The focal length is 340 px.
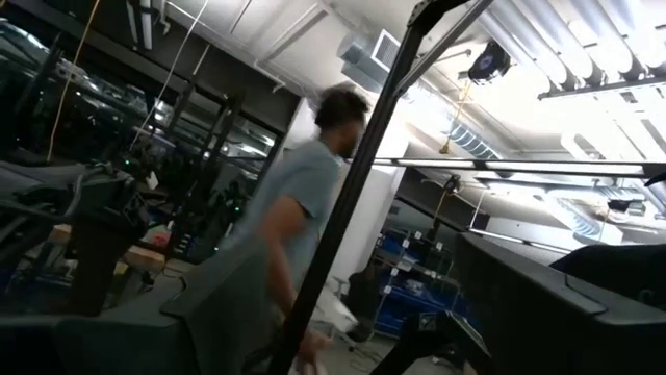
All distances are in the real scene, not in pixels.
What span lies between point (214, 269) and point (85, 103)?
16.276 ft

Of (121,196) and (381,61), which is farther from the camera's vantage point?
(381,61)

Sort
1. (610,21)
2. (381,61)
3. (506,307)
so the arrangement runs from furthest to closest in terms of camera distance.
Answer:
(381,61) > (610,21) > (506,307)

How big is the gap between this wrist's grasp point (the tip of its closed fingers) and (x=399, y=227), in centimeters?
508.1

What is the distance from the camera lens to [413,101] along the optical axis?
130.37 inches

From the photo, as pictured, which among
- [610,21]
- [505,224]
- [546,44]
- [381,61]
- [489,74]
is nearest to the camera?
[610,21]

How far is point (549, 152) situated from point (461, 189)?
1770 mm

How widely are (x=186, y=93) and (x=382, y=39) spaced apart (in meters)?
2.791

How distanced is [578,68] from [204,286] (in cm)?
236.4

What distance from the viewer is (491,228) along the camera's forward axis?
5152 mm

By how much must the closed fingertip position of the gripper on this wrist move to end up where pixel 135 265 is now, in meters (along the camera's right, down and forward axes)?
(-1.015, 0.355, 1.577)

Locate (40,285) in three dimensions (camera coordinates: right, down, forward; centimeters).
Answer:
(-207.2, 66.7, 234.3)

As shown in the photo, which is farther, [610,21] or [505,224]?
[505,224]

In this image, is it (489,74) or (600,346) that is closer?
(600,346)

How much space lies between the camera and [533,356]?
0.072 m

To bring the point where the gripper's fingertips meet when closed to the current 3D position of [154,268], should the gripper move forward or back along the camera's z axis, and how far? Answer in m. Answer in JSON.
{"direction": "forward", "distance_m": 1.608}

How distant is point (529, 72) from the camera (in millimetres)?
2020

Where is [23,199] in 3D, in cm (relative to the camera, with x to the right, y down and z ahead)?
(-21.2, 0.6, 22.7)

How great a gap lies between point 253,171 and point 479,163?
3.142m

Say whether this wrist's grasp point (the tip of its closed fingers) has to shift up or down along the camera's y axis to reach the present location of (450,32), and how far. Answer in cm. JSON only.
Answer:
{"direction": "up", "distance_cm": 32.9}

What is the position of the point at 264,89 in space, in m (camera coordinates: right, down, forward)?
(-1.009, -1.460, 4.836)

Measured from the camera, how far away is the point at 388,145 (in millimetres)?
4333

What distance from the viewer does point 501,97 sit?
308.6cm

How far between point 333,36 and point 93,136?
3.068 m

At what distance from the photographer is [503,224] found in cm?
508.0

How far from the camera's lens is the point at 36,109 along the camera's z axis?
12.376ft

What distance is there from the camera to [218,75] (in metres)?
4.614
